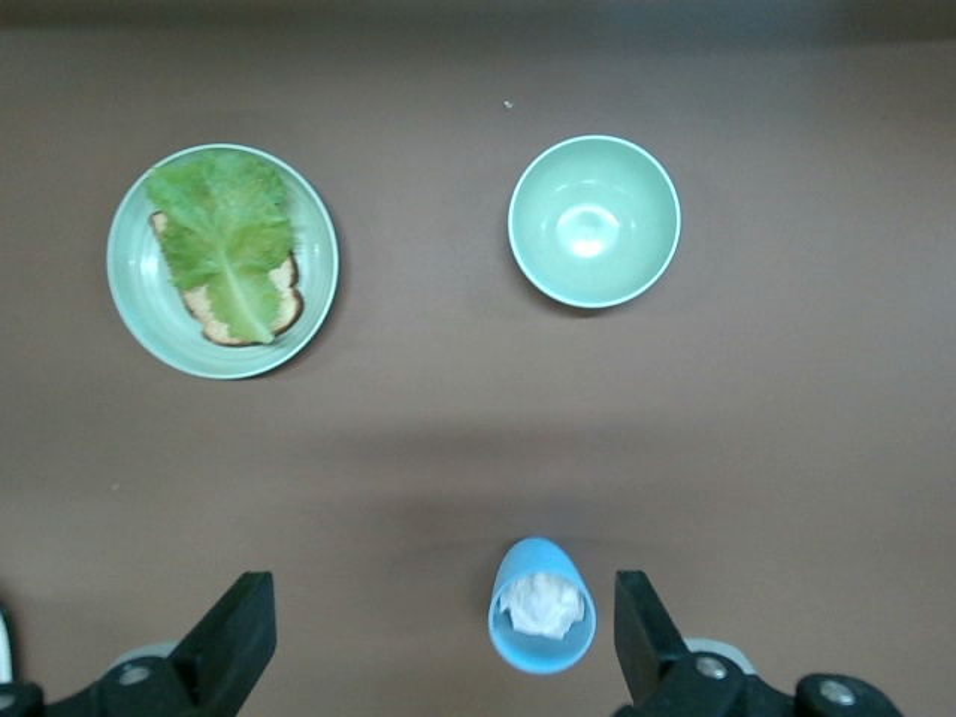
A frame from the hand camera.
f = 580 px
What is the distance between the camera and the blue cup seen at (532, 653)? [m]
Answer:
Roughly 0.441 m from the viewpoint.
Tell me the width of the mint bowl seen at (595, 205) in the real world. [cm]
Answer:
Best guess: 13.6 cm.
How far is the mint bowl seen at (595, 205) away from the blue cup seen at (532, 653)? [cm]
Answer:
~36.5 cm
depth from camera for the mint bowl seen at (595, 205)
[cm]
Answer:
The camera is 49.2 cm from the mint bowl seen at (595, 205).
